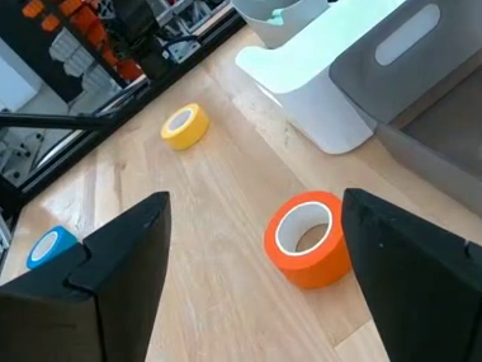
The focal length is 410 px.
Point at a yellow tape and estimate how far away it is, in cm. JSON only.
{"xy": [184, 127], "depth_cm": 50.9}
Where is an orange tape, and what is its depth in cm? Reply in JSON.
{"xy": [313, 267], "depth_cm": 25.4}
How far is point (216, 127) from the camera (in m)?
0.514
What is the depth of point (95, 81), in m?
3.015
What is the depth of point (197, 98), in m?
0.621
